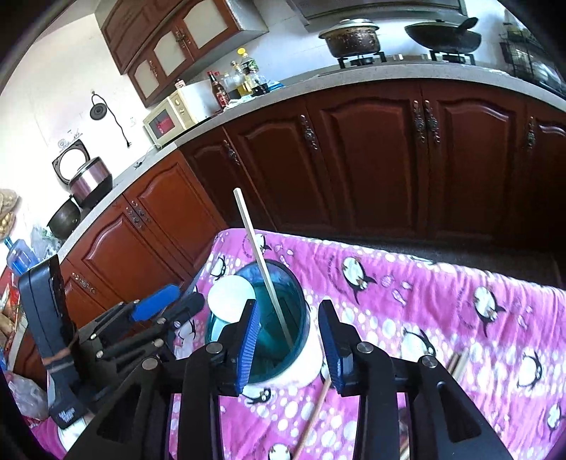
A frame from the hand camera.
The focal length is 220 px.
Point (231,116) appears at a camera distance of 0.77 meters.
The depth of point (144,306) is 0.18 meters.
From the lens, point (138,176) is about 0.87 meters away.
